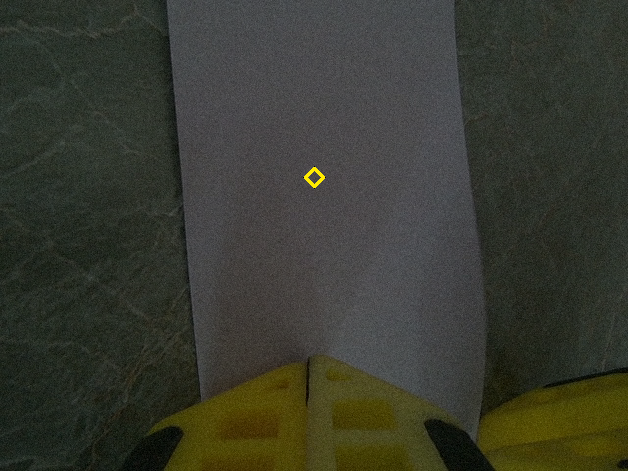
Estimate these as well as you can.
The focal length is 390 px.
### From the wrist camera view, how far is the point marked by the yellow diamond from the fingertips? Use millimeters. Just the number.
50

